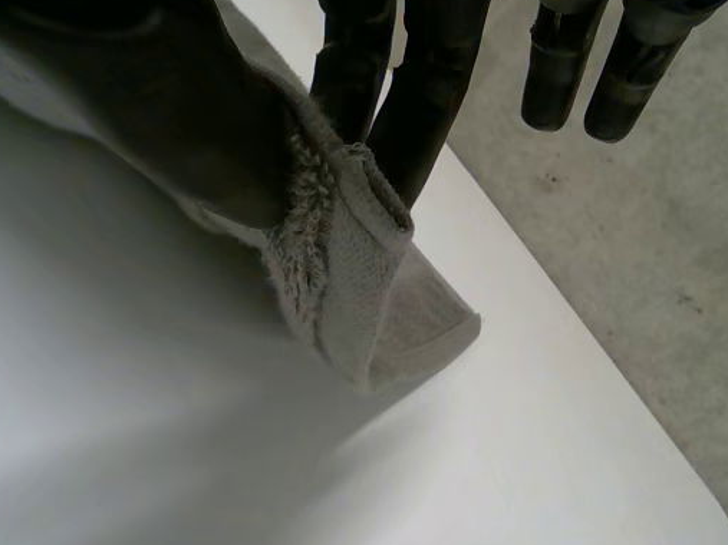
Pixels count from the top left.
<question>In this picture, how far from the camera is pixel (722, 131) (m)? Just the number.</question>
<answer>0.584</answer>
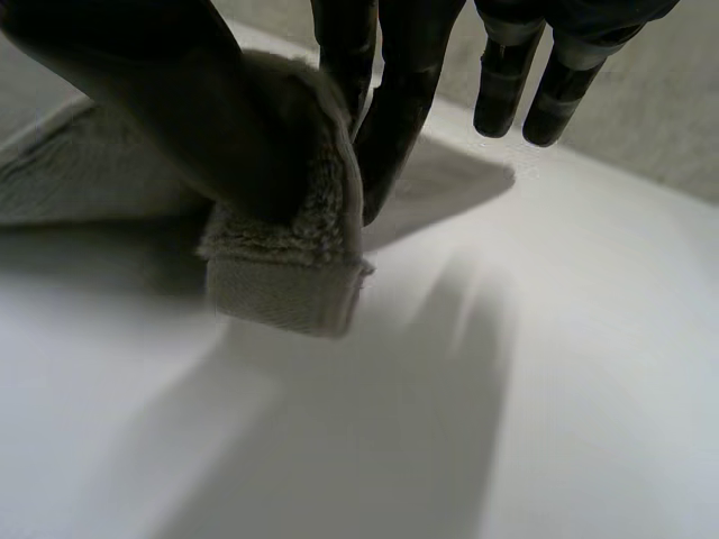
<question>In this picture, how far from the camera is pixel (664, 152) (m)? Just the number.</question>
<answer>0.619</answer>
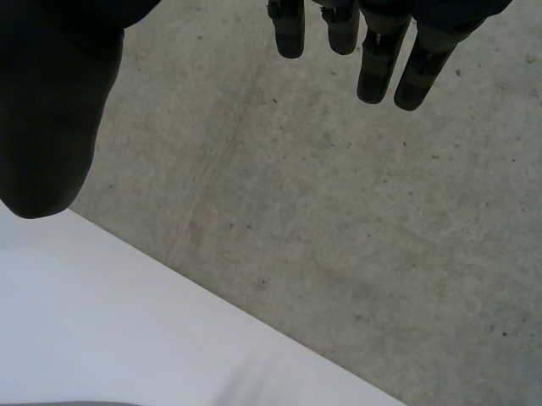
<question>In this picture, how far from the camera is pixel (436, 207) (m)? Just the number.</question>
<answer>0.609</answer>
